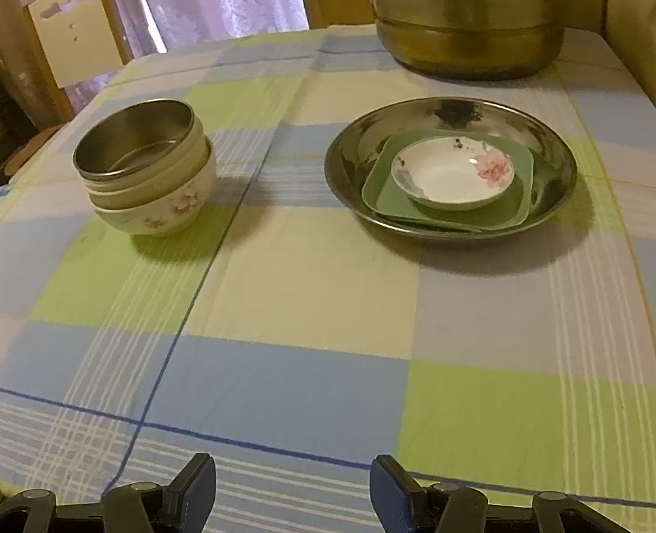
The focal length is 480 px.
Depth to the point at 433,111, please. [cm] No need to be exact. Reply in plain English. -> The camera sees the point at 433,111 at a depth of 47 cm.
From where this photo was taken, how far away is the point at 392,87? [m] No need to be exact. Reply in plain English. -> In this image, the depth of the point at 392,87 is roughly 0.58 m.
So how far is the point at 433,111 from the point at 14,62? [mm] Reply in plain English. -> The point at 433,111 and the point at 14,62 sit about 2251 mm from each other.
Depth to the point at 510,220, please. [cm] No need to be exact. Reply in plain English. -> Looking through the camera, the point at 510,220 is about 37 cm away.
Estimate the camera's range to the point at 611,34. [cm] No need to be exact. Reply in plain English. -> From the viewpoint of this photo, the point at 611,34 is 64 cm away.
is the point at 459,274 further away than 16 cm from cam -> yep
